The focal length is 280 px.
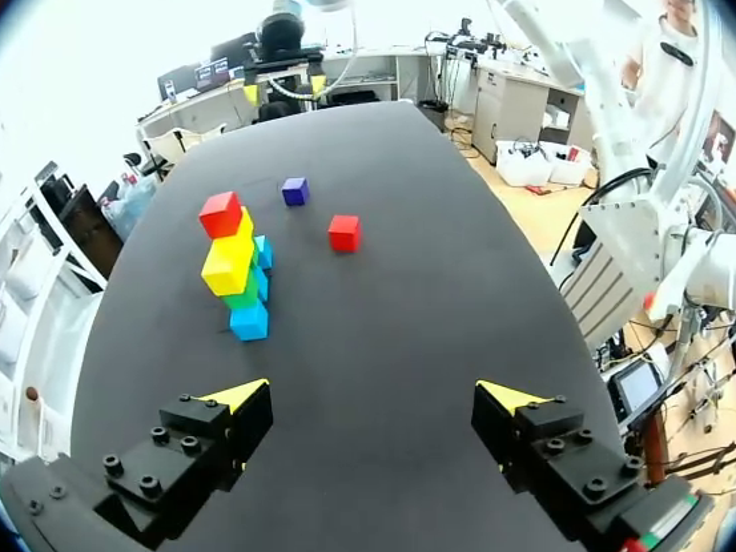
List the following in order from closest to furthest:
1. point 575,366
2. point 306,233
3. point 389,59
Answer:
point 575,366
point 306,233
point 389,59

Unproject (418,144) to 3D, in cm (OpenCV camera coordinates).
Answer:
(10.1, -26.7, 51.7)

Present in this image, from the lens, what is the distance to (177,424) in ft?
0.209

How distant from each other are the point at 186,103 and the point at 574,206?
3.239 m

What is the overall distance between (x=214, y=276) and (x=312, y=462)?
17.9 cm

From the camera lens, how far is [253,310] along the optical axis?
0.254m

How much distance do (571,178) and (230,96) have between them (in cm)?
340.8

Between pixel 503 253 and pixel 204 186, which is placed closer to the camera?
pixel 503 253

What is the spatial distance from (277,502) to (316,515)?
0.035m

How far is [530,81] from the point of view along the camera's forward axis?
4.378 feet

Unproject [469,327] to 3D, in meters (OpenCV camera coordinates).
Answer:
(0.101, 0.052, 0.265)

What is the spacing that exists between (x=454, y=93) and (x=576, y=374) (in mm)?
2661

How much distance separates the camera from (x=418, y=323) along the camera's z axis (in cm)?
27.3

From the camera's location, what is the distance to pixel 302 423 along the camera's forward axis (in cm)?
21.7

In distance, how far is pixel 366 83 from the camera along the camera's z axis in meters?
2.189

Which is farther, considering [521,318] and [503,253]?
[503,253]

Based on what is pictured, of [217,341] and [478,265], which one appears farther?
[478,265]

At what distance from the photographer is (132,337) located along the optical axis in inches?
10.76

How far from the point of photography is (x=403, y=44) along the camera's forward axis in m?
2.024

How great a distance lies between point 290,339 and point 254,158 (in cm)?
44.4

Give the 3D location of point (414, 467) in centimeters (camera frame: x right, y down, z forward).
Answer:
(3.8, 15.7, 18.9)

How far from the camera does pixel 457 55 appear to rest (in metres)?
1.723

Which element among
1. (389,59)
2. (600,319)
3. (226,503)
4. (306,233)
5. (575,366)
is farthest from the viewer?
(389,59)
